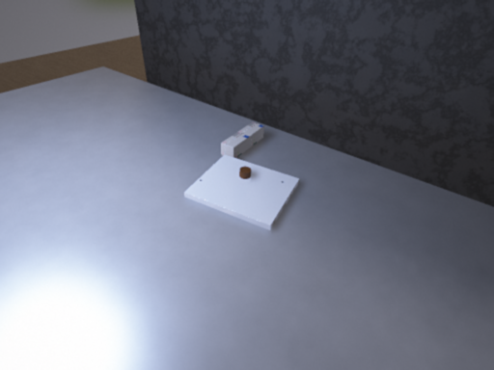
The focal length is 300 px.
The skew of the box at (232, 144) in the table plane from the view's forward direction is 31 degrees.
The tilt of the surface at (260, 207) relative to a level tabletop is 0 degrees.
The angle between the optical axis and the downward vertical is 52 degrees.
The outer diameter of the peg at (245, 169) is 3 cm.
